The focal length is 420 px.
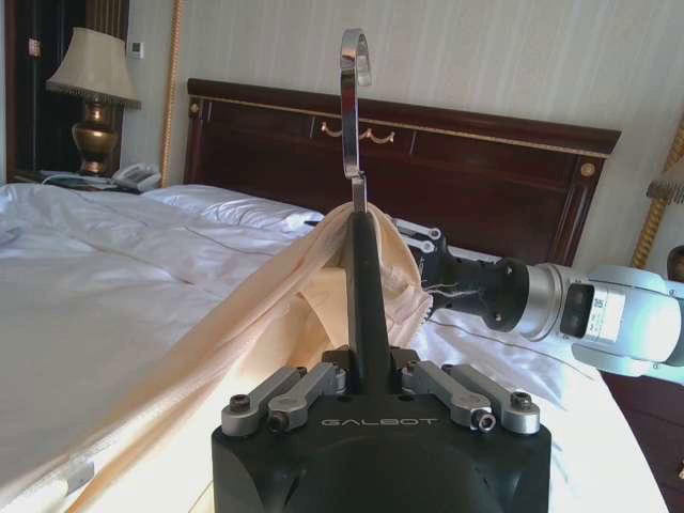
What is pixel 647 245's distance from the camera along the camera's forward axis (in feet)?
4.801

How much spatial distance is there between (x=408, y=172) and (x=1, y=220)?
4.587 ft

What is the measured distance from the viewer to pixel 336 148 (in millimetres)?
1896

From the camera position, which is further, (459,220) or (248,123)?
(248,123)

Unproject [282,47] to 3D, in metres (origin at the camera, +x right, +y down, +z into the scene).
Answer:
(-0.292, -1.016, 1.981)

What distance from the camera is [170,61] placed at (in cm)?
226.6

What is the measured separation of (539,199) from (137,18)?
233.4 centimetres

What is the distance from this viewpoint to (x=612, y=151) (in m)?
1.489

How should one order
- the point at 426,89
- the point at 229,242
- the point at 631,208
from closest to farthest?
the point at 229,242 → the point at 631,208 → the point at 426,89

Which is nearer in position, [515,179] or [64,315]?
[64,315]

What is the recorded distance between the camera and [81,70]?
2078mm

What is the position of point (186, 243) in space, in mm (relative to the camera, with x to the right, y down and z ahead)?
(-392, -47, 1043)

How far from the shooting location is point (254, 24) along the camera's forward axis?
202.4 centimetres

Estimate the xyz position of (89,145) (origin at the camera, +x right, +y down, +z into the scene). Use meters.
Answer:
(-1.365, -0.623, 2.233)

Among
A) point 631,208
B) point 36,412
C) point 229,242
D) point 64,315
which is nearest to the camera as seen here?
point 36,412

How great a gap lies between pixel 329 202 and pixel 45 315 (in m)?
1.397

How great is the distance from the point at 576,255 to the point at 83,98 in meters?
2.481

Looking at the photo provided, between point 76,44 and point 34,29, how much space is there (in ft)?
3.934

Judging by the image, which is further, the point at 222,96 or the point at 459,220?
the point at 222,96

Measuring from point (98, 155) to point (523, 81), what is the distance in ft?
7.009

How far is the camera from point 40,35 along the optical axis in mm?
2914

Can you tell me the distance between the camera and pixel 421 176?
5.721 ft

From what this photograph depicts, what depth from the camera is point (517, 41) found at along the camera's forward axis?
1575mm
